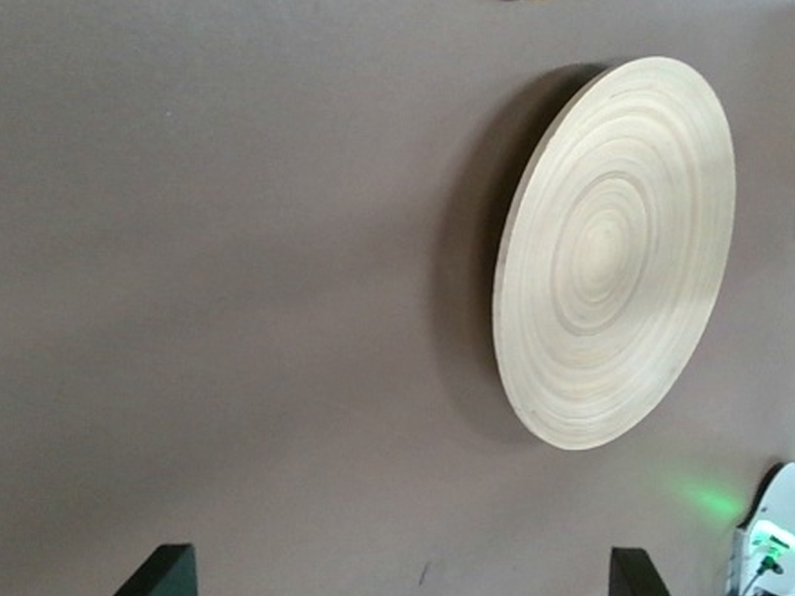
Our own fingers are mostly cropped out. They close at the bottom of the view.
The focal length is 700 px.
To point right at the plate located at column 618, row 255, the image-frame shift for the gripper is up.
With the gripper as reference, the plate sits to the right.
